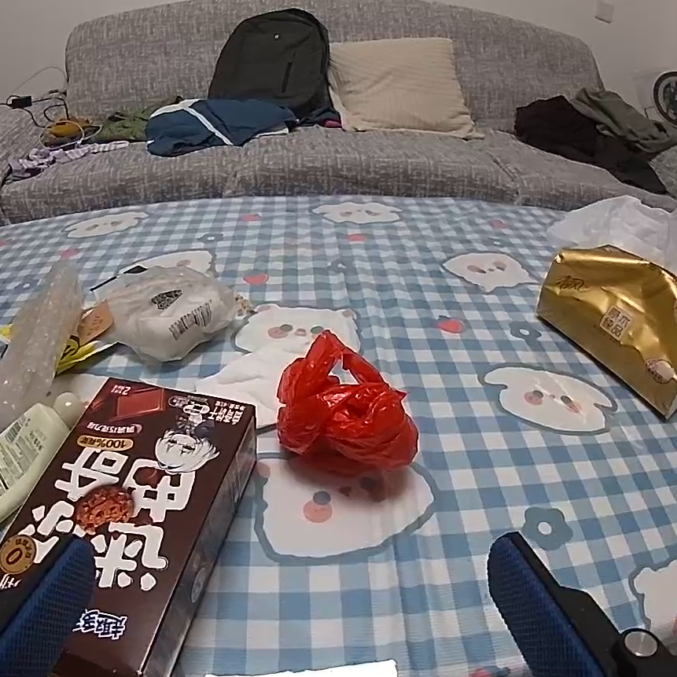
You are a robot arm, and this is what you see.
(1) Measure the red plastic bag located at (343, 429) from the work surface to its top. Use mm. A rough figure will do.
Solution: approx. 63 millimeters
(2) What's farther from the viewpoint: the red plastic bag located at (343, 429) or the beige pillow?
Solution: the beige pillow
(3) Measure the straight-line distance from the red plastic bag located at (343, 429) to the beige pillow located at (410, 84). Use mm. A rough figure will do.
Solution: approx. 1396 millimeters
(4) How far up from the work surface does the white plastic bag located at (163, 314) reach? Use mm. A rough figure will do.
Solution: approx. 41 millimeters
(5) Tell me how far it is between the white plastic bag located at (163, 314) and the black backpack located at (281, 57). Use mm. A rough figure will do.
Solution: approx. 1333 millimeters
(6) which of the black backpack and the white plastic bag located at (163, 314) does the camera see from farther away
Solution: the black backpack
